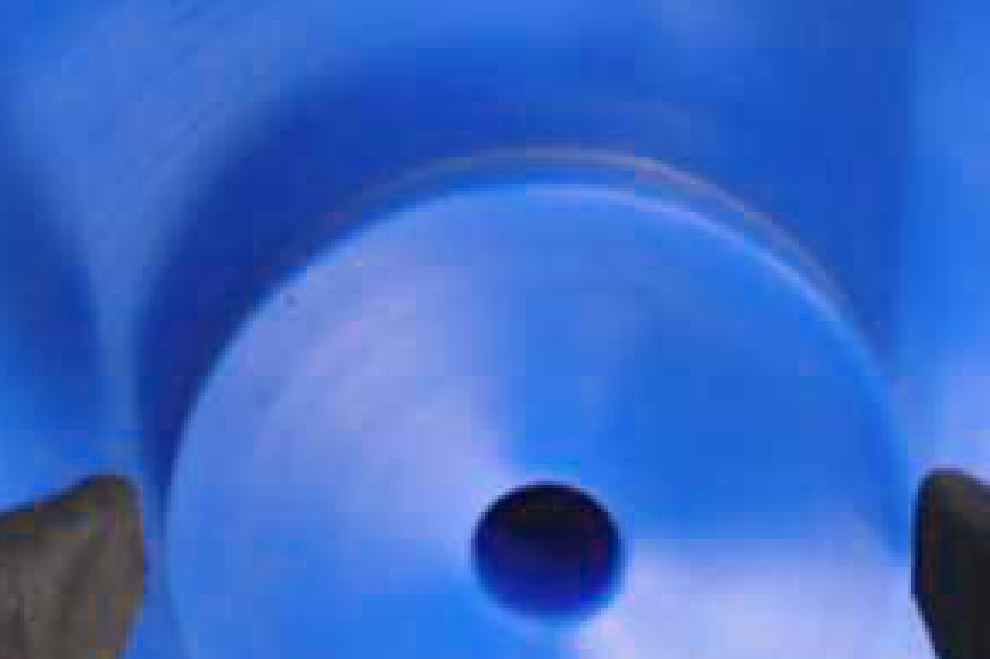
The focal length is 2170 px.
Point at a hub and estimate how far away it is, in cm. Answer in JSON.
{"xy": [537, 602], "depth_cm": 17.6}
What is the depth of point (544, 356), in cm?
16.8
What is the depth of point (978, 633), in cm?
15.1
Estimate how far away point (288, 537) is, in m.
0.171
